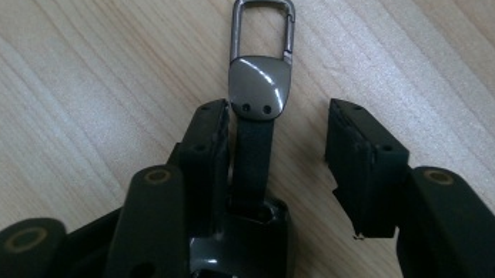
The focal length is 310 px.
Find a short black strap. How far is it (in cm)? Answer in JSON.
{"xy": [256, 131], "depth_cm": 10.0}
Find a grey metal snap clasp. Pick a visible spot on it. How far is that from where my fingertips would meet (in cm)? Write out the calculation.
Where the fingertips would meet: at (276, 124), depth ≈ 11.2 cm
Grey metal snap clasp: at (260, 73), depth ≈ 10.1 cm
Forward = object depth - fingertip depth = 10.1 - 11.2 = -1.1 cm
Right of the fingertips ≈ -0.6 cm
Down from the fingertips ≈ -1.7 cm
Total distance = √(forward² + right² + down²) = √((-1.1)² + (-0.6)² + (-1.7)²) = 2.1 cm
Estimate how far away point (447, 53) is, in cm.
10.7
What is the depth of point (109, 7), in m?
0.112
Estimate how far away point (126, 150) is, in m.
0.114
